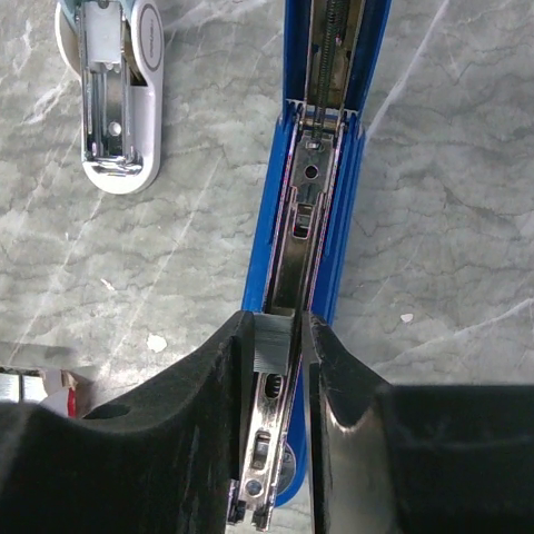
The blue stapler seen at (334, 28) lies to the gripper's right.
Along the gripper's pointing direction, the blue stapler seen at (334, 28) lies ahead of the fingertips by 37 millimeters.
